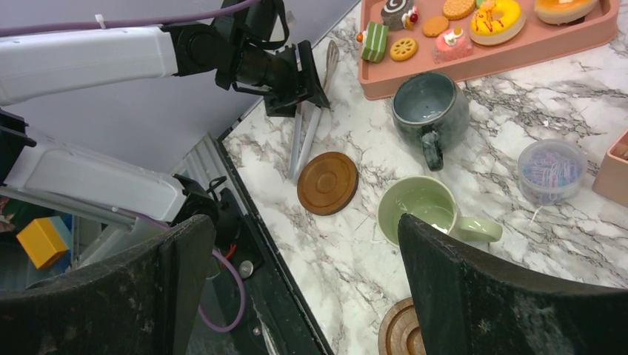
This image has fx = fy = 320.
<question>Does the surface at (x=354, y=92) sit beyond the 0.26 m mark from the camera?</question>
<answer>Yes</answer>
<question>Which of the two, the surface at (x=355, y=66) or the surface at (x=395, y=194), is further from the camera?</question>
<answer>I'd go with the surface at (x=355, y=66).</answer>
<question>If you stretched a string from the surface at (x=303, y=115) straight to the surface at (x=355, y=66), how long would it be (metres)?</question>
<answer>Straight line: 0.134 m.</answer>
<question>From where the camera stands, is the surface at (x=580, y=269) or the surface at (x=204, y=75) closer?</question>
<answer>The surface at (x=580, y=269) is closer.</answer>
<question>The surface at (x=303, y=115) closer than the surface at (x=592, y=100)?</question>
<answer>No</answer>
